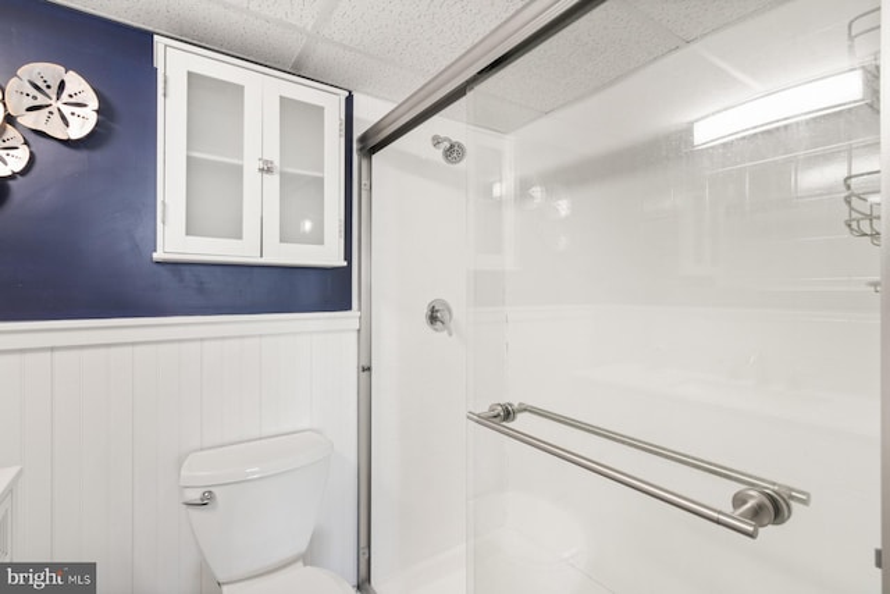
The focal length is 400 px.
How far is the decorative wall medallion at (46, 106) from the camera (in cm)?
114.6
